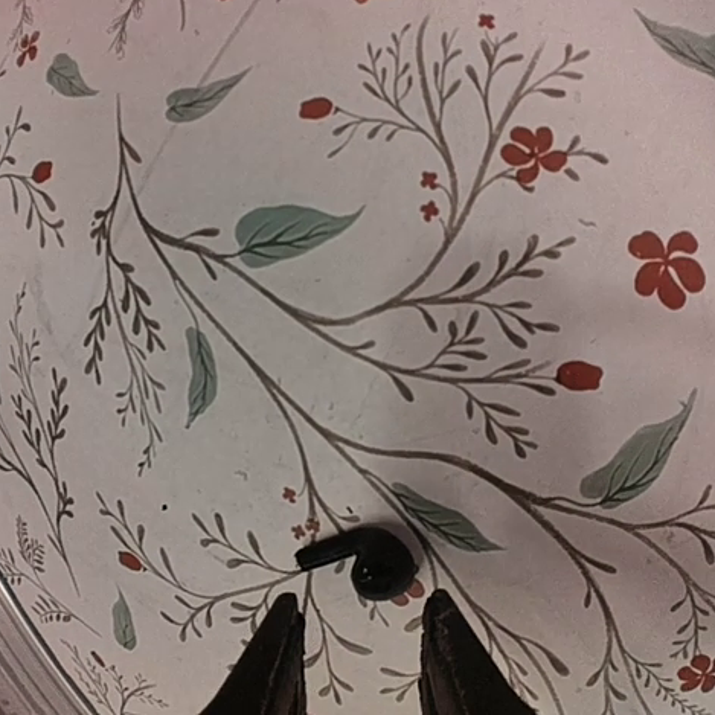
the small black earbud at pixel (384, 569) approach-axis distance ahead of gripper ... 0.8 in
